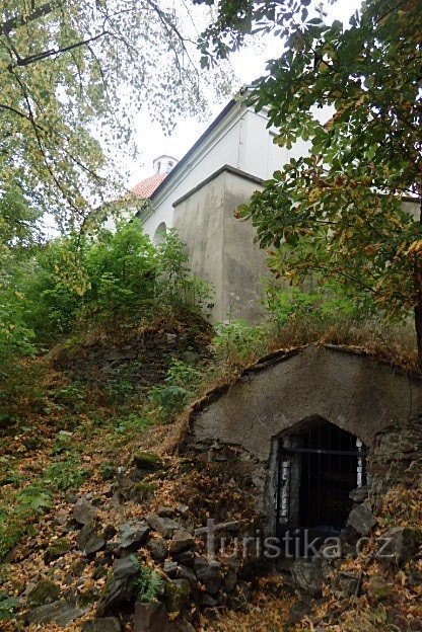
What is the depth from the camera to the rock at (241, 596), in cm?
440.8
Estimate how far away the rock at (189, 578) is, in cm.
416.0
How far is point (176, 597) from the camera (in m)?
3.90
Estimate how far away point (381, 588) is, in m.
3.58
